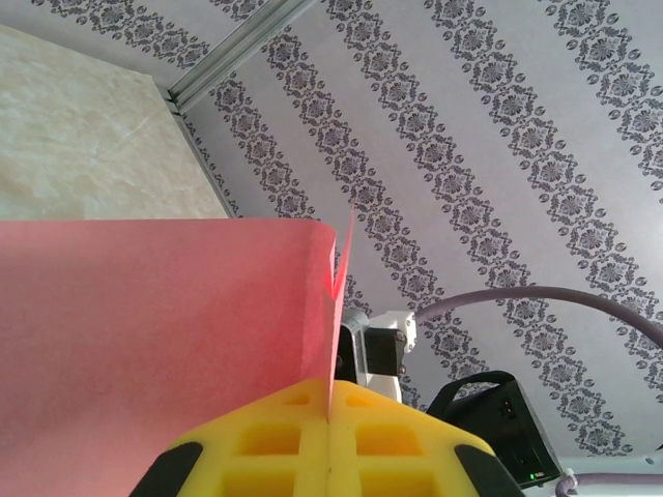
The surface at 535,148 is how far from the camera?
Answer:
62.1 centimeters
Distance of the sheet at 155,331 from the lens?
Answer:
12.5 centimeters
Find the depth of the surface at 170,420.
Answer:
12.2 centimeters
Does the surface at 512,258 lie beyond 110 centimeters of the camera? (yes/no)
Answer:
no
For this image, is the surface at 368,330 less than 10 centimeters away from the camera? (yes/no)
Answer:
no
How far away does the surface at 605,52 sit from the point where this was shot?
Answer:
57.4 centimeters
